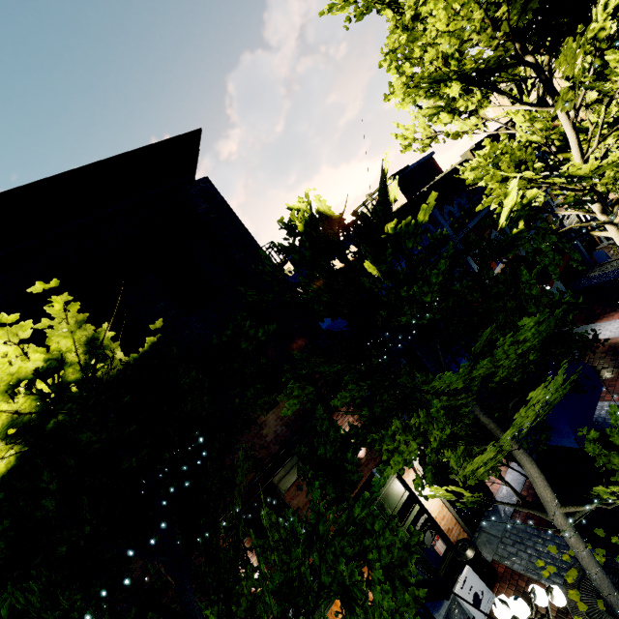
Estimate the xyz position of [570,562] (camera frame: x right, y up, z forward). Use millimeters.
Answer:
(6280, -6094, 7457)

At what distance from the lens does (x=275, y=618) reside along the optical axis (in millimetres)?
2967

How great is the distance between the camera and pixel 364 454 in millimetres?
8344

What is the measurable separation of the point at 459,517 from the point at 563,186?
1108cm

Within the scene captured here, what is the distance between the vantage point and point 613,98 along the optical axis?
816 cm

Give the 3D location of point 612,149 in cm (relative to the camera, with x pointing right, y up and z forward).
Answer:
(1204, 636, 1229)

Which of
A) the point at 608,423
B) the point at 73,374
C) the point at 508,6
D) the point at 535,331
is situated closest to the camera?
the point at 73,374

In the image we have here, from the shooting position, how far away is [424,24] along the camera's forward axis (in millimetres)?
11000

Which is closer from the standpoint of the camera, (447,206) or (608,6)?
(608,6)

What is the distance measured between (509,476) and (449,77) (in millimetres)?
12843

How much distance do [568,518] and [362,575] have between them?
4.96m

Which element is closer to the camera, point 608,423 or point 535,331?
point 535,331

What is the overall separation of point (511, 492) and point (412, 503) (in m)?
3.63

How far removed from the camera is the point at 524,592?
24.8 ft

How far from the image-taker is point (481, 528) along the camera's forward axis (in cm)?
948

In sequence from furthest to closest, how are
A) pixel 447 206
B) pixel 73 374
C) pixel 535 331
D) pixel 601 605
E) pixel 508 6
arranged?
pixel 447 206 > pixel 508 6 > pixel 601 605 > pixel 535 331 > pixel 73 374

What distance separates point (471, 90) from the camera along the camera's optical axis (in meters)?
9.99

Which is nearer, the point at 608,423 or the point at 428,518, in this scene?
the point at 428,518

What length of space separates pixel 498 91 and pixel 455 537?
531 inches

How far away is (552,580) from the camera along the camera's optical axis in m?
7.38

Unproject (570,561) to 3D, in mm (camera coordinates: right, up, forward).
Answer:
(6293, -6083, 7473)

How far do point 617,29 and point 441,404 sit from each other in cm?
1066

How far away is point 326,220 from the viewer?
5.11 m
